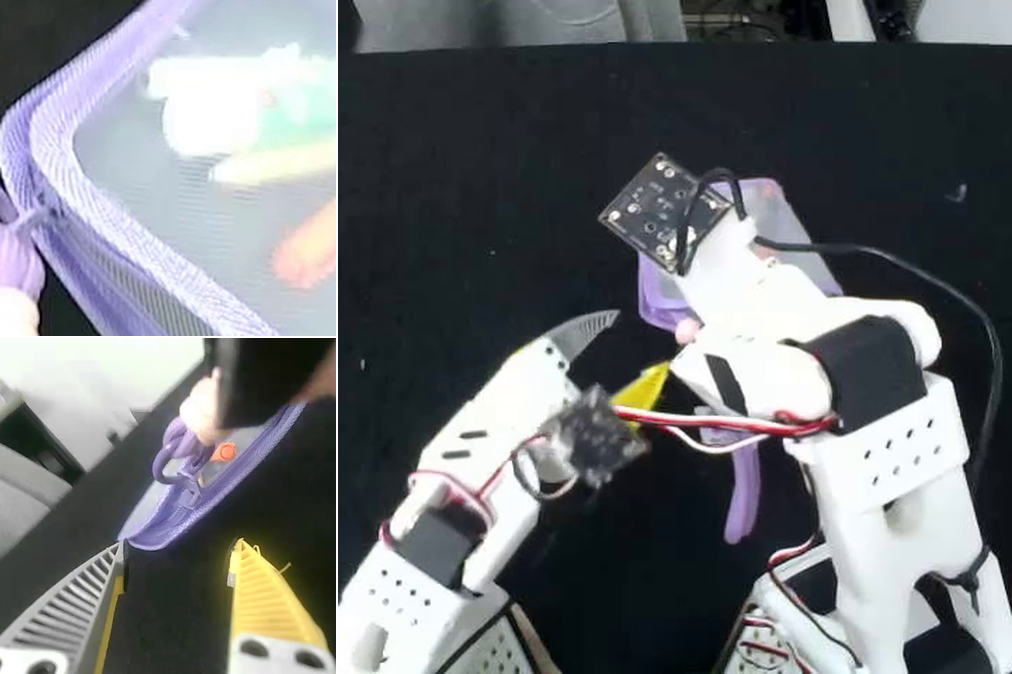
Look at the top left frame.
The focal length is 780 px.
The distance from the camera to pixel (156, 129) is 0.292 m.
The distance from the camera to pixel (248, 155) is 0.298 m.
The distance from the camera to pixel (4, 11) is 0.291 m.
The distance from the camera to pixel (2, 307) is 0.132 m.
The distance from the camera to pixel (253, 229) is 0.286 m.
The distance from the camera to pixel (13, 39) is 0.291 m.
